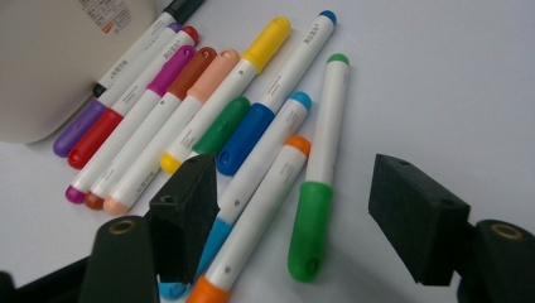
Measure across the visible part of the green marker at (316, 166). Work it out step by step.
True size ~ 1.5 cm
Opposite edges: (306, 165), (334, 169)
Size in the image = sqrt((334 - 306)**2 + (169 - 165)**2) = 28 px
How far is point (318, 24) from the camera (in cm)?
18.5
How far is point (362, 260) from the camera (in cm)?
13.2
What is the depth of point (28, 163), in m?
0.206
